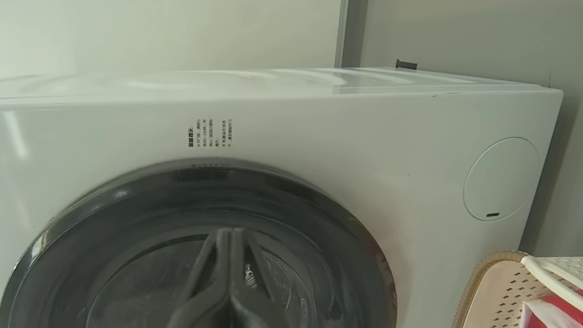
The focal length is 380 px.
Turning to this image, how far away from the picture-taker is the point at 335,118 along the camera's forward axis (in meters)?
0.452

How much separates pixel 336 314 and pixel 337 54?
2.583ft

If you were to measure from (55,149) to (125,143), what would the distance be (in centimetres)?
7.2

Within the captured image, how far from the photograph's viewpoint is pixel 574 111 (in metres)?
0.540

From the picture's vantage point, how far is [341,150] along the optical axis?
462mm

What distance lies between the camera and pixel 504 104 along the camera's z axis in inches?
19.69

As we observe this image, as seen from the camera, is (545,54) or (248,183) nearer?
(248,183)

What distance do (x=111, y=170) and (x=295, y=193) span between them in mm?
204

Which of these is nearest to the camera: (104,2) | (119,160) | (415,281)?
(119,160)

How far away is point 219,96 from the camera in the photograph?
422mm

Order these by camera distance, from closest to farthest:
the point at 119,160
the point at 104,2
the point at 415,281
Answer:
the point at 119,160 → the point at 415,281 → the point at 104,2

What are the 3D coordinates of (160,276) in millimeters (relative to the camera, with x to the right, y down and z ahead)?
(-170, 145, 468)

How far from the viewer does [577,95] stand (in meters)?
0.538

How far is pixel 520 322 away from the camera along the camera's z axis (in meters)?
0.487

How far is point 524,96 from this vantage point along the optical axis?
0.505 meters

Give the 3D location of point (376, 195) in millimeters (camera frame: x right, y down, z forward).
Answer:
(104, 40, 488)

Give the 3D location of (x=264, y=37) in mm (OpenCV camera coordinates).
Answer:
(-72, -318, 1049)

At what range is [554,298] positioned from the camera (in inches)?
18.35

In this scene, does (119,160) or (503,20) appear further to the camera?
(503,20)

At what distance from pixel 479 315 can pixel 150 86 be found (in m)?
0.506

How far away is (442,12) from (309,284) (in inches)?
24.25

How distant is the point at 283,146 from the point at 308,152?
30mm

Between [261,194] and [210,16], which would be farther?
[210,16]
